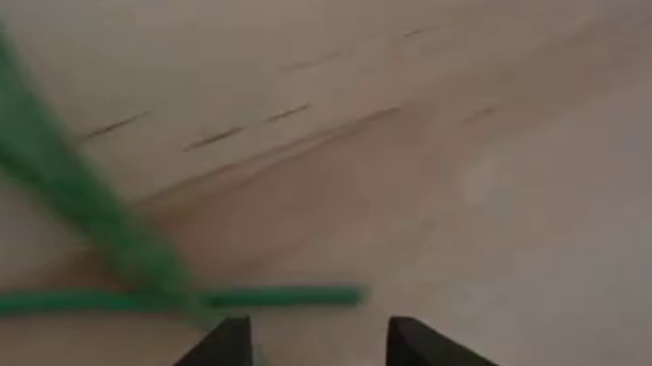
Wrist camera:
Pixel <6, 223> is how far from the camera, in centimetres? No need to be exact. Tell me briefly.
The camera is separated from pixel <6, 223> by 13 centimetres.
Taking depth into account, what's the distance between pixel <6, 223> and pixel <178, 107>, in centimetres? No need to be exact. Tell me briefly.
The distance of pixel <6, 223> from pixel <178, 107> is about 4 centimetres.
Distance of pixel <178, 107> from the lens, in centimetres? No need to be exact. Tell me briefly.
The estimated depth of pixel <178, 107> from the camera is 14 centimetres.
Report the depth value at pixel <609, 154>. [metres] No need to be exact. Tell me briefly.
The distance between the lens and pixel <609, 154> is 0.17 metres.
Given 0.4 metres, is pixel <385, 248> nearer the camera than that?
Yes
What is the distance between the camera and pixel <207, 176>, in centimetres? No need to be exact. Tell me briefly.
Pixel <207, 176> has a depth from the camera of 14 centimetres.
